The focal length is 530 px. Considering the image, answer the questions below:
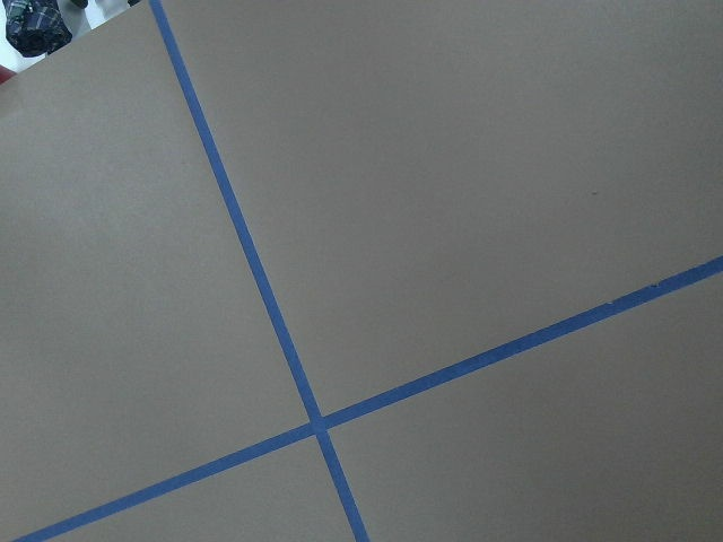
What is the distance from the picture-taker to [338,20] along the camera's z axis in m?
0.428

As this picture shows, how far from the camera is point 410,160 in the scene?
0.409m

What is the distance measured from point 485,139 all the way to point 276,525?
342 mm

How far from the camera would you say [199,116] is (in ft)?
1.472

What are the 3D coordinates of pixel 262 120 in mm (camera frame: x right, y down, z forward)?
(-83, -128, 436)

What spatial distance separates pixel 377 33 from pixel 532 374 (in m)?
0.291

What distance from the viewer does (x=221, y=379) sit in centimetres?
43.0

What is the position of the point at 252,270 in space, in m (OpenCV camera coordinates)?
(-0.090, -0.003, 0.431)

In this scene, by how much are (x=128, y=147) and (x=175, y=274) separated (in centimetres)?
12.3

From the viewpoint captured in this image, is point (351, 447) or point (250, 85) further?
point (250, 85)

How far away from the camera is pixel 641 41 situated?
38.0 centimetres

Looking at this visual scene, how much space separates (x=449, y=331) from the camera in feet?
1.299

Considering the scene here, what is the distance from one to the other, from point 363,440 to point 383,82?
281 millimetres

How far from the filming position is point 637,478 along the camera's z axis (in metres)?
0.364

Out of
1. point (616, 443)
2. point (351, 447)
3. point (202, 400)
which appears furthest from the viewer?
point (202, 400)

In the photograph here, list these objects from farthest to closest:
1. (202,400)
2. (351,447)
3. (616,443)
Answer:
1. (202,400)
2. (351,447)
3. (616,443)

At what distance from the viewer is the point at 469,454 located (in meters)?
0.388

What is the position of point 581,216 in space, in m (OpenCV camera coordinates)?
(0.159, -0.042, 0.382)

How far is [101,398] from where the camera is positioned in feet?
1.481

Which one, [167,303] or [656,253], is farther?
[167,303]

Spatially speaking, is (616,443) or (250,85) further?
(250,85)

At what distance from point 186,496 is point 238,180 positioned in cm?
26.4

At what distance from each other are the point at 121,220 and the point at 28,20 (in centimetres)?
28.1
